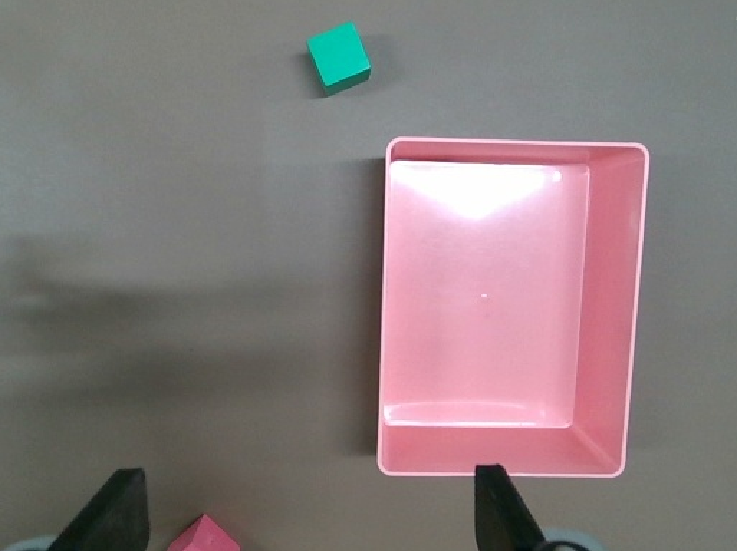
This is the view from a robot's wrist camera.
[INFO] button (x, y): Not found.
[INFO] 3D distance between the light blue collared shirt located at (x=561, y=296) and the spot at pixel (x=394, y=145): Not in the image.
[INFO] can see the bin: YES.
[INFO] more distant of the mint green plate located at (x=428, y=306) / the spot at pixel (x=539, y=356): No mint green plate in this image.
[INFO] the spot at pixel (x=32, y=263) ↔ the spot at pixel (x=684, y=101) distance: 73.8 cm.
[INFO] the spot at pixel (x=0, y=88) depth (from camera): 57.9 cm.
